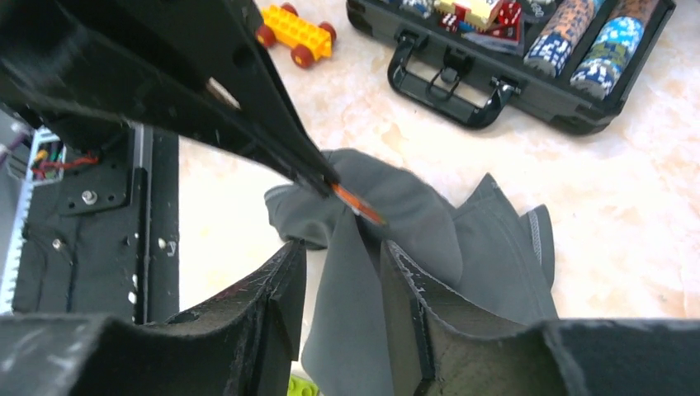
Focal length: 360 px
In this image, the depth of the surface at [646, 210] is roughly 0.358 metres.
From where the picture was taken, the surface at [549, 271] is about 0.313 metres away.
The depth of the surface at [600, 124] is 0.358 metres.
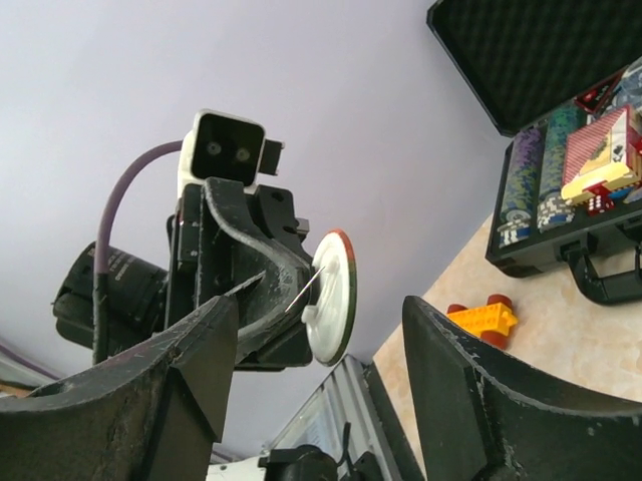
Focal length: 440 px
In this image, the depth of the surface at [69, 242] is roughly 0.632 metres.
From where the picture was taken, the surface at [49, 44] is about 0.556 metres away.
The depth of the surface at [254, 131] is 0.273 metres.
